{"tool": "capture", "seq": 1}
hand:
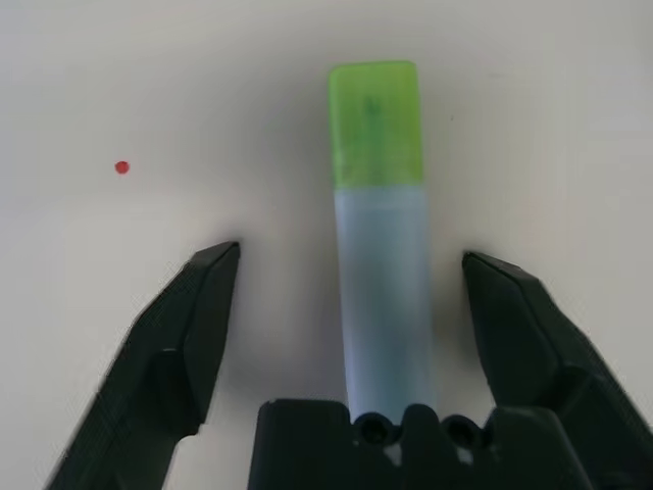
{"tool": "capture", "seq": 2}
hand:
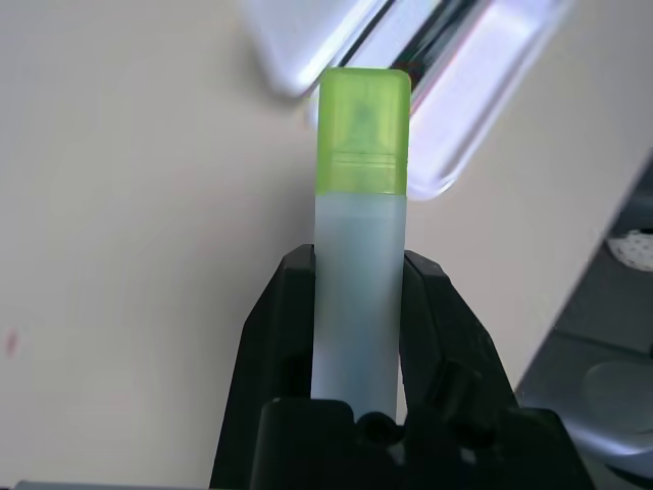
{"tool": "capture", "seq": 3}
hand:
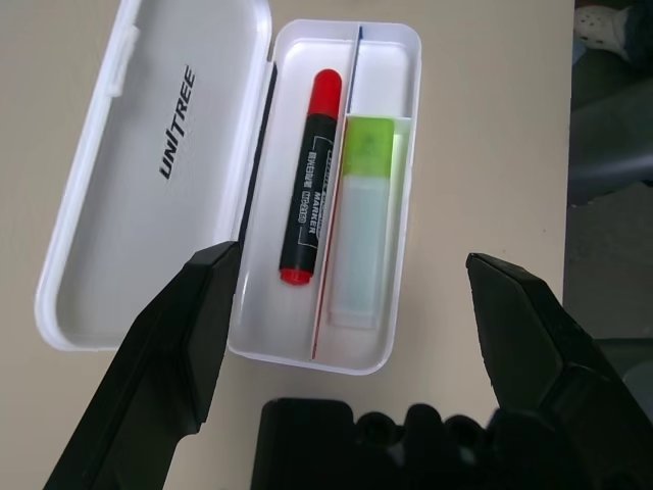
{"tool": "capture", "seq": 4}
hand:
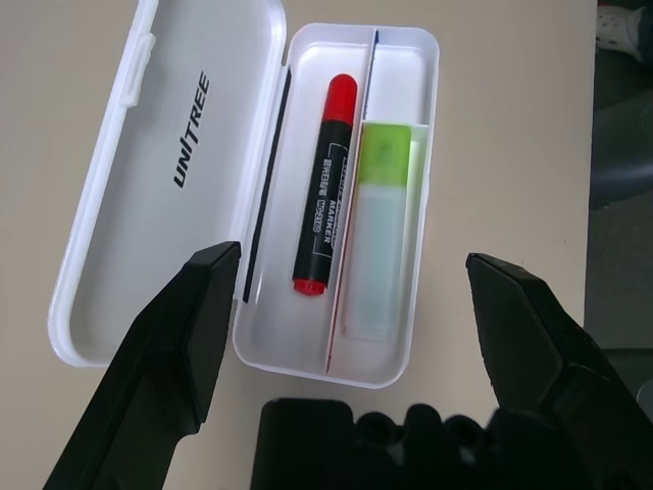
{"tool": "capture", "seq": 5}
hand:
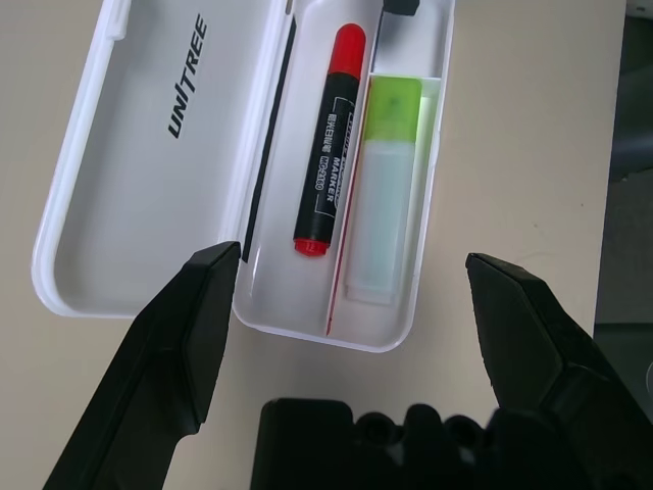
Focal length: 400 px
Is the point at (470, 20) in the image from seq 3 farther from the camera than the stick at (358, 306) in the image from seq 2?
yep
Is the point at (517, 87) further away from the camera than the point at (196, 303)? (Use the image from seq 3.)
yep
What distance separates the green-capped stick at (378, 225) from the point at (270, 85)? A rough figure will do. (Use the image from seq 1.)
2 inches
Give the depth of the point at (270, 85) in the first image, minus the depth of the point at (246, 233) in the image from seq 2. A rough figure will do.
-3 inches
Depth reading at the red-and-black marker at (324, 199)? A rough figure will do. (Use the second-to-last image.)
8 inches
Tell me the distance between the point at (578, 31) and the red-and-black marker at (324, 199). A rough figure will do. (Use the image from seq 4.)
7 inches
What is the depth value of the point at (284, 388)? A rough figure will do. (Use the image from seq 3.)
8 inches
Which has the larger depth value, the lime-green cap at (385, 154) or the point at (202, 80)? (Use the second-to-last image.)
the lime-green cap at (385, 154)
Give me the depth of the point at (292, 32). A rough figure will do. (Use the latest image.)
9 inches
